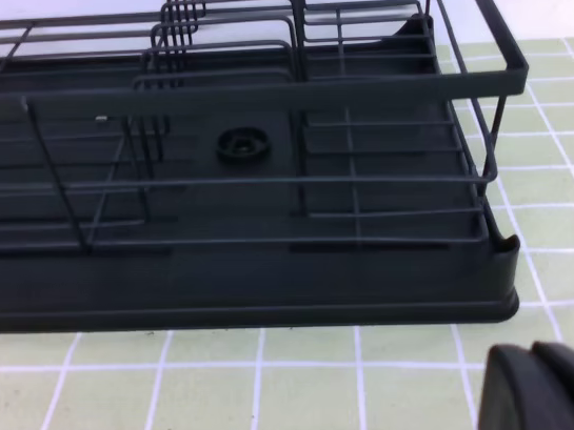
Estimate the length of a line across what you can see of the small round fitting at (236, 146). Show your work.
Physical span ≈ 3.7 cm
Edge pixels: (216, 150), (267, 140)
Span in pixels = √((267 - 216)² + (150 - 140)²) = 52 px
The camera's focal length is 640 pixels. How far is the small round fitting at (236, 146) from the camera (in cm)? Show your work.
Distance = focal length × physical span / span in pixels = 640 × 3.7 / 52 = 45.5 cm
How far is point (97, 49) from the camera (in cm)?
54.8
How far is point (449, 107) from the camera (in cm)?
44.8
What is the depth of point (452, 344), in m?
0.309
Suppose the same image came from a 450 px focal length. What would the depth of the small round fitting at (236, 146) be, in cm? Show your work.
Distance = focal length × physical span / span in pixels = 450 × 3.7 / 52 = 32.0 cm
